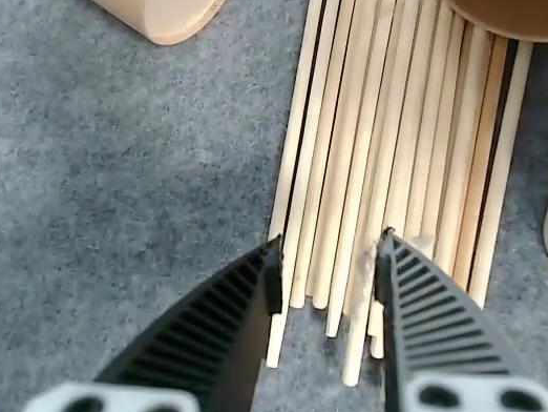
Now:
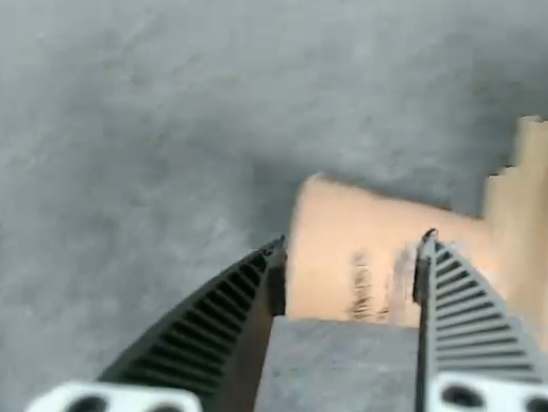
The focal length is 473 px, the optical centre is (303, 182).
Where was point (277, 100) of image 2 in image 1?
out of view
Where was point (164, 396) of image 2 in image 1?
on the gripper
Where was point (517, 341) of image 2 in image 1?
on the gripper
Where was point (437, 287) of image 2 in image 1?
on the gripper
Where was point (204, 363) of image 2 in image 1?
on the gripper
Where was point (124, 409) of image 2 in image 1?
on the gripper
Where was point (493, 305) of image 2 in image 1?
on the gripper
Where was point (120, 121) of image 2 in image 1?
out of view
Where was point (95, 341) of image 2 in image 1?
out of view
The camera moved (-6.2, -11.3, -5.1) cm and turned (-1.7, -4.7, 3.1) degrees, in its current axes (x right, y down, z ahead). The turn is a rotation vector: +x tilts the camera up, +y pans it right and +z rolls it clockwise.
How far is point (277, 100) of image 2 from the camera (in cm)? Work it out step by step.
Same point in image 1: out of view, so can't triangulate
Estimated depth ≈ 29.0 cm
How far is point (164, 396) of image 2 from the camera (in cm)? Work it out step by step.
Same point in image 1: it moves with the camera, so can't triangulate
Estimated depth ≈ 7.5 cm
